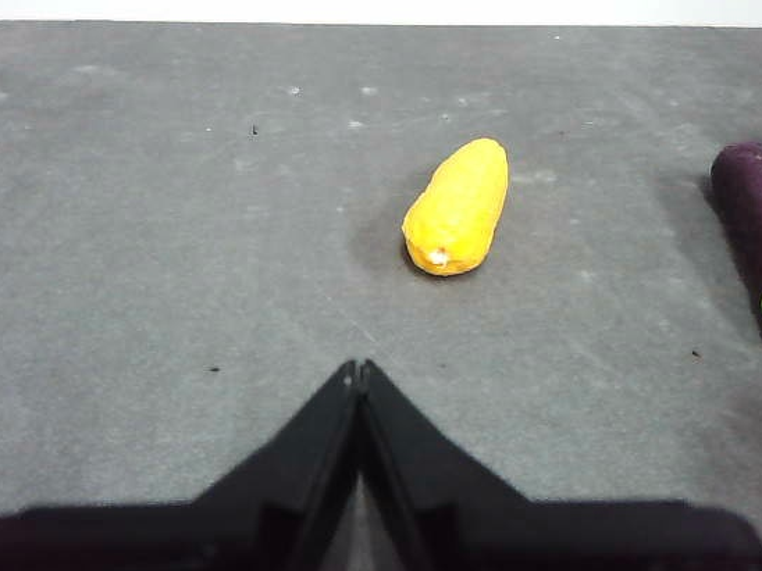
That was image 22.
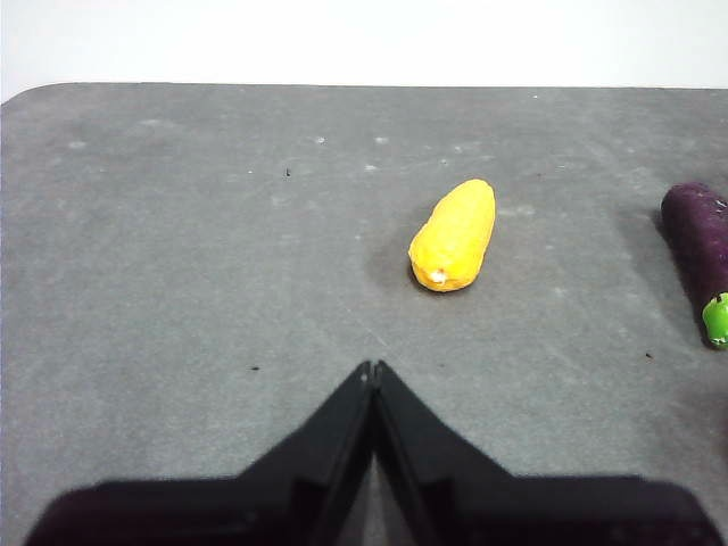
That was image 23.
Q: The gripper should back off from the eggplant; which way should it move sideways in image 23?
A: left
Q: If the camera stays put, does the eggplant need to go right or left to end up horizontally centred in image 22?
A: left
